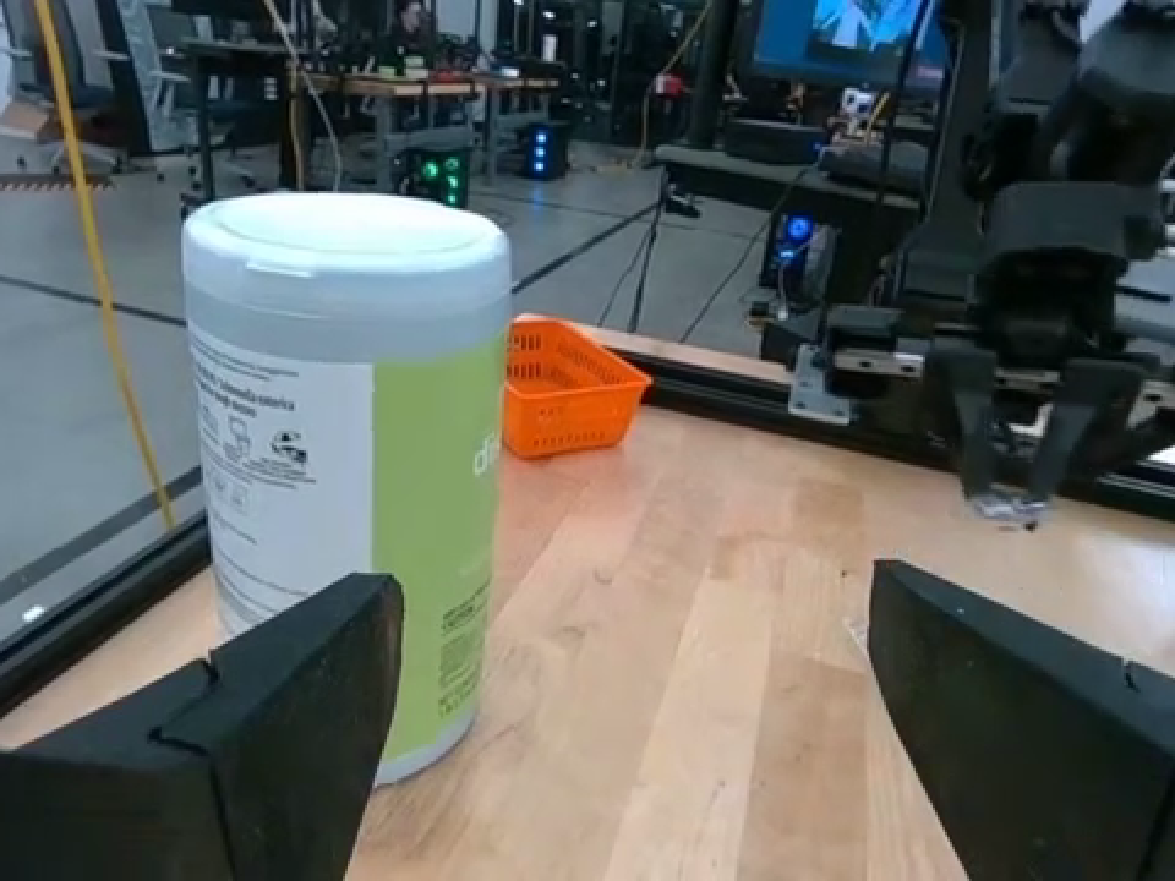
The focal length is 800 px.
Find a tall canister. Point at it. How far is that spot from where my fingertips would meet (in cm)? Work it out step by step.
Where the fingertips would meet: at (633, 587), depth ~ 11.0 cm
Tall canister: at (348, 285), depth ~ 22.4 cm
Ahead = object depth - fingertip depth = 22.4 - 11.0 = 11.4 cm
Right of the fingertips ~ -7.0 cm
Down from the fingertips ~ -6.5 cm
Total distance = sqrt(ahead**2 + right**2 + down**2) = sqrt(11.4**2 + (-7.0)**2 + (-6.5)**2) = 14.9 cm
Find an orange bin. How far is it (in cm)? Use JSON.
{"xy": [588, 427], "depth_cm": 59.0}
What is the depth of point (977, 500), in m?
0.334
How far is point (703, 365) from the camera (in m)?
0.765
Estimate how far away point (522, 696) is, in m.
0.372
